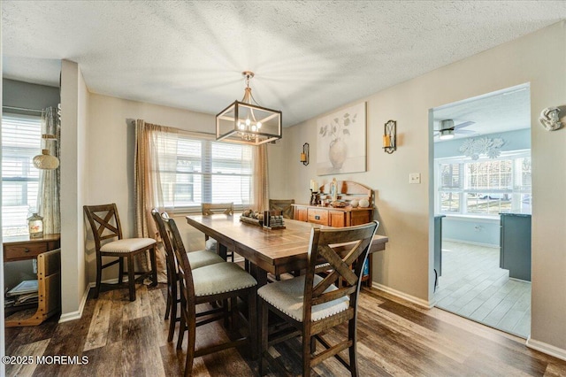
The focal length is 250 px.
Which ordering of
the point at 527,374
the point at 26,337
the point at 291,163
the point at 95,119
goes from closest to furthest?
the point at 527,374 → the point at 26,337 → the point at 95,119 → the point at 291,163

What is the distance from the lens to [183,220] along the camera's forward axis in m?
3.85

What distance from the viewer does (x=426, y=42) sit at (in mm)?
2143

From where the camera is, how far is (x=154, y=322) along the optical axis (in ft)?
7.57

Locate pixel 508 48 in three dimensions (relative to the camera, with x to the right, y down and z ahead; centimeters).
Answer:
(193, -120, 213)

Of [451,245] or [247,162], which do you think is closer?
[247,162]

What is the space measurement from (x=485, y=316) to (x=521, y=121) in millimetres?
3876

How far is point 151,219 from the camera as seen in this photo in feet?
11.6

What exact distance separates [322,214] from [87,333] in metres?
2.65

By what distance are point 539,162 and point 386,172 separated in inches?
52.8

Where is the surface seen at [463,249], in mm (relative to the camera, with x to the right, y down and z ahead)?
(3772, 1264, 5207)

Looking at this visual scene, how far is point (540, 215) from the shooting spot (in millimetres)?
1959

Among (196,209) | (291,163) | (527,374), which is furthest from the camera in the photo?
(291,163)

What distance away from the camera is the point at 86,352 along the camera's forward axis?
1888 mm

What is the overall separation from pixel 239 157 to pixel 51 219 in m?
2.58

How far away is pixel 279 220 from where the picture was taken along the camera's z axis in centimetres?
233

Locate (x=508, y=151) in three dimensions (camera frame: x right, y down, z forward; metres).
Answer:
(4.64, -0.75, 5.12)

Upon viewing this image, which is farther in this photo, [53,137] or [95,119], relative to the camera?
[95,119]

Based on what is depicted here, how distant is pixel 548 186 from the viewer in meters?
1.92

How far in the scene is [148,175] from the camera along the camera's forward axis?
139 inches

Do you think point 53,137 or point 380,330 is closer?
point 380,330

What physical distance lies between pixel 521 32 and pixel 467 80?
46cm

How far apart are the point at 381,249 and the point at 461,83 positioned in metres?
1.88
